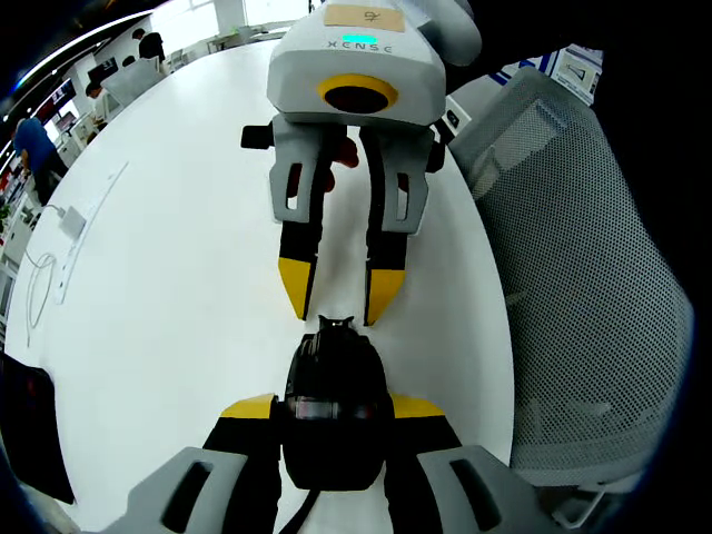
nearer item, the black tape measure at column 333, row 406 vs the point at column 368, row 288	the black tape measure at column 333, row 406
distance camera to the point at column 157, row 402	14.0 cm
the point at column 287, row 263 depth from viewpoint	14.7 cm
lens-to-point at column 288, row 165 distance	12.2 cm
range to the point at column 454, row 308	18.6 cm
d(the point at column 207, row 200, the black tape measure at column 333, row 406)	25.0 cm
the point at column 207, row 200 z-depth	22.5 cm
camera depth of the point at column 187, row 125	31.4 cm
